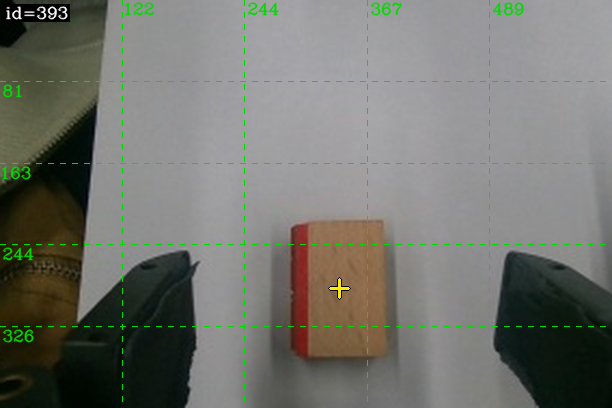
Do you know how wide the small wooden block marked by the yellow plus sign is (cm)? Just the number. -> 2.5
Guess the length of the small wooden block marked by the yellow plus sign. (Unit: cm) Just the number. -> 3.5
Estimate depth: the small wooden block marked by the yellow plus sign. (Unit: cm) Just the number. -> 12.1
